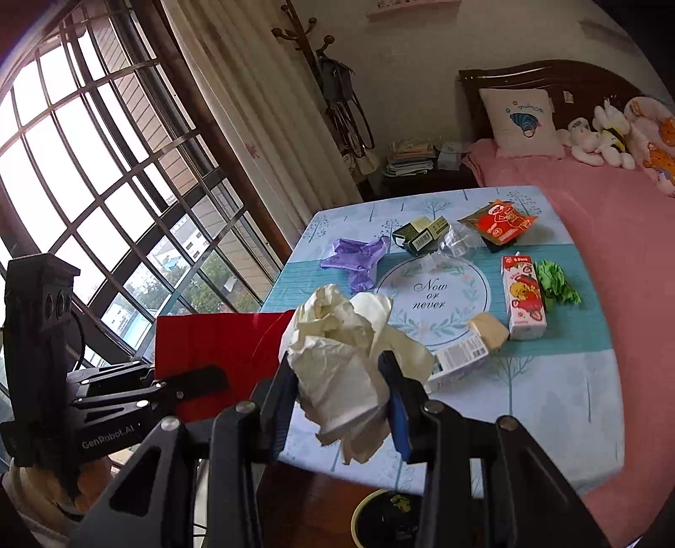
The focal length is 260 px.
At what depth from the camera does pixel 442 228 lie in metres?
0.45

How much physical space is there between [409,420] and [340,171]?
1.09 meters

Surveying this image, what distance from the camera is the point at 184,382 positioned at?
136 mm

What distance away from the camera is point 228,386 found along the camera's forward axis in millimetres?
157

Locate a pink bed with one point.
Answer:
(591, 202)

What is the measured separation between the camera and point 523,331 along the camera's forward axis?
27.2 cm

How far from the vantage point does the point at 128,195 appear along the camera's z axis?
0.53m

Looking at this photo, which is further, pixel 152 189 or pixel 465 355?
pixel 152 189

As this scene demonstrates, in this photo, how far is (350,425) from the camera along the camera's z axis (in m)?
0.09

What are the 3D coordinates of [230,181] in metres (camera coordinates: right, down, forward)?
(-0.420, -0.426, 0.884)

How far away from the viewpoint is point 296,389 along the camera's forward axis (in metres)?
0.10

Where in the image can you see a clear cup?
(458, 244)

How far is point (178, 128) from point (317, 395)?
1.04 meters

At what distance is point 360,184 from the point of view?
56.03 inches

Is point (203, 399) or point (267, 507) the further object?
point (267, 507)

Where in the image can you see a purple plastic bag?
(355, 261)

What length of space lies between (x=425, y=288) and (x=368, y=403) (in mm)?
363

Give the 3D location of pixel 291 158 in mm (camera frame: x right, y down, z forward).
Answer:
(-164, -459, 807)

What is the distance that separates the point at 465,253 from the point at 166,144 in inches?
38.38

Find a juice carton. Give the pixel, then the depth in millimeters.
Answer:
(523, 294), 289 millimeters

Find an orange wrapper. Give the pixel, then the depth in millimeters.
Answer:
(500, 223), 403 millimeters

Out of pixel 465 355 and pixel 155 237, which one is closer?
pixel 465 355

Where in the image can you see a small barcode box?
[460, 358]
